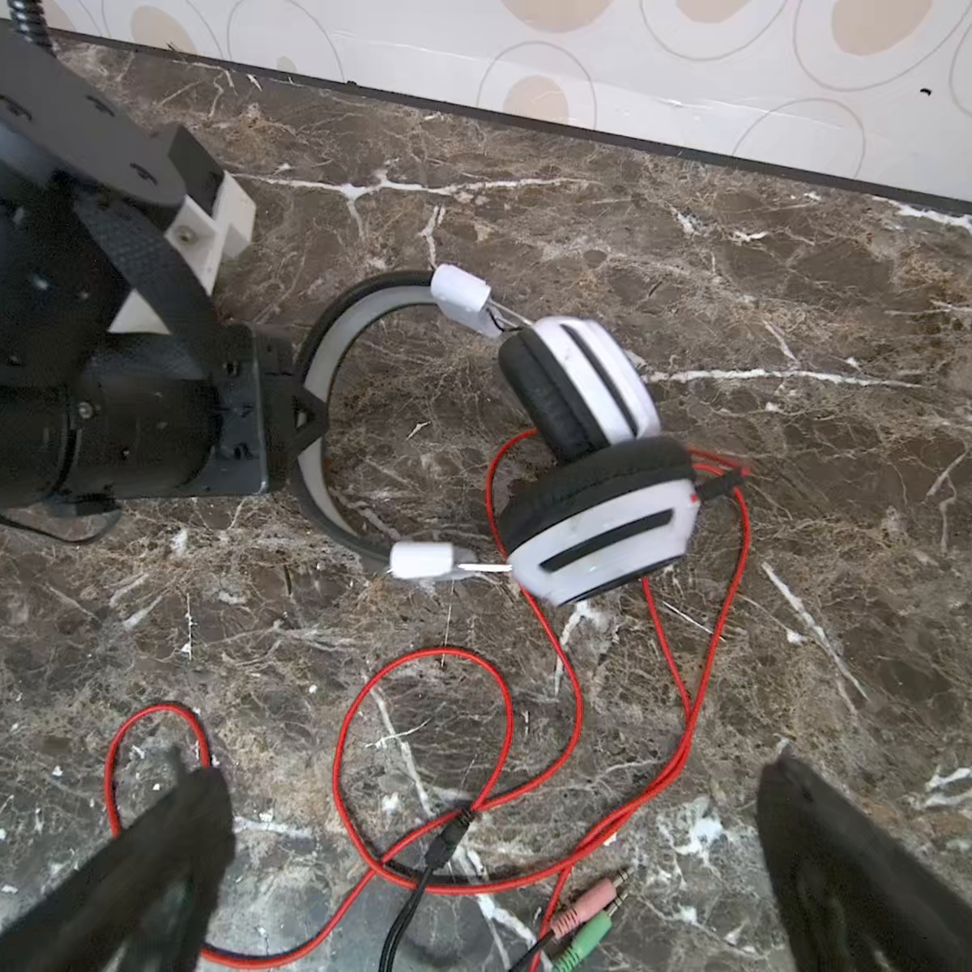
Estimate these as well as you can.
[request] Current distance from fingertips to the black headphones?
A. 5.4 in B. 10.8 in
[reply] A
